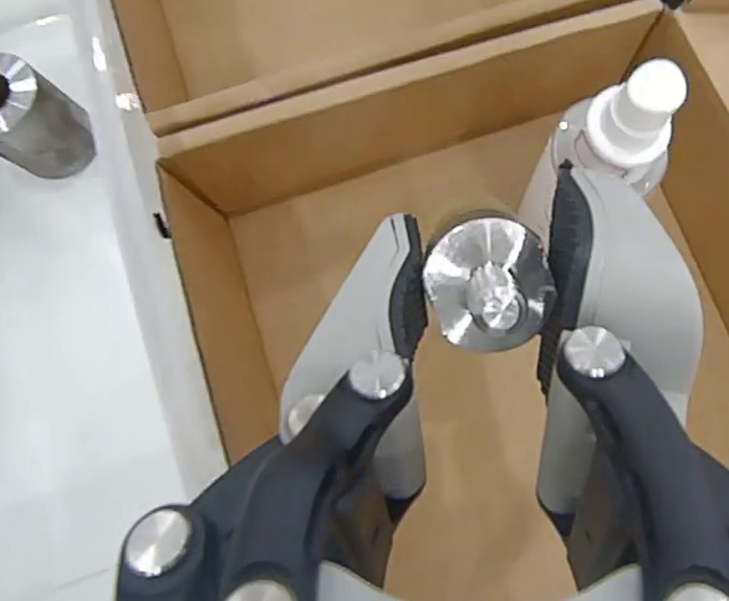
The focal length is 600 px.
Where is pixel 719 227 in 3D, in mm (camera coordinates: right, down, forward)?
(153, -30, 235)

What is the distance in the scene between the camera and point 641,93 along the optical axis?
13.6 cm

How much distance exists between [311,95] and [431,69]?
0.151ft

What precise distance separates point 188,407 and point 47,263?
156mm

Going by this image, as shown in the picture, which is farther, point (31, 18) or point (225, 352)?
point (31, 18)

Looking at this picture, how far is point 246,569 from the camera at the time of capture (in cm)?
7.2

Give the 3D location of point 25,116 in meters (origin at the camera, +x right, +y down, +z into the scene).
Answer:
(-0.135, -0.074, 0.262)

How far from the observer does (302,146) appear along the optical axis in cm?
24.9

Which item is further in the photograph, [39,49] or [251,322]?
[39,49]

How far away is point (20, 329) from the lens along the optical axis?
0.302 meters

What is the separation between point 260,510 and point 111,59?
18.5 cm

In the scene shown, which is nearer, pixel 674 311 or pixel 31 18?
pixel 674 311

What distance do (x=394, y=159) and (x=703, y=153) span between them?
0.464 feet

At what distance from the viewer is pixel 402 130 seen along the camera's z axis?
25.6 cm

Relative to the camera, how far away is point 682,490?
6.7 centimetres

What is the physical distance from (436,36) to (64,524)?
0.252 meters

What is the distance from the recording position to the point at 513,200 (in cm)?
27.7

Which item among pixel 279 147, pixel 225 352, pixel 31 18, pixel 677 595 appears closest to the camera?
pixel 677 595

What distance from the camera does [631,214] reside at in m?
0.099

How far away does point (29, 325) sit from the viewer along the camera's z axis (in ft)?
0.991

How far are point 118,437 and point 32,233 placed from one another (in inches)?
4.03

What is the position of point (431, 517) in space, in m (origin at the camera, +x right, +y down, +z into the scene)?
(0.027, 0.090, 0.261)

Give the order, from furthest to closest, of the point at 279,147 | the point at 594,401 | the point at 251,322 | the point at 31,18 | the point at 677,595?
the point at 31,18 → the point at 251,322 → the point at 279,147 → the point at 594,401 → the point at 677,595
